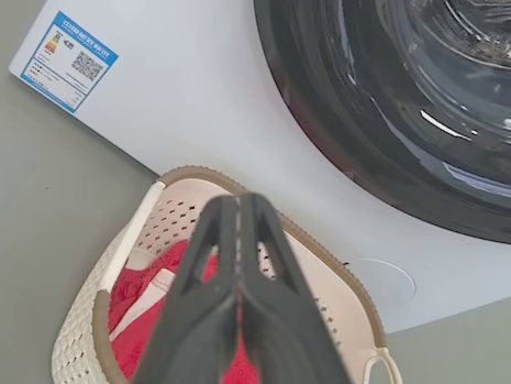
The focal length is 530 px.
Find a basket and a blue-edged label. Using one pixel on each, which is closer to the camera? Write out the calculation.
Basket: pixel (88, 379), depth: about 40.0 cm
Blue-edged label: pixel (68, 62), depth: about 54.6 cm
Compare the depths: 40.0 < 54.6
Answer: basket
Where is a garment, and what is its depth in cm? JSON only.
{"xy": [137, 280], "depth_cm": 52.8}
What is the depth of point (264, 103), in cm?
51.8
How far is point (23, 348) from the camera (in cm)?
47.2
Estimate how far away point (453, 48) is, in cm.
44.8
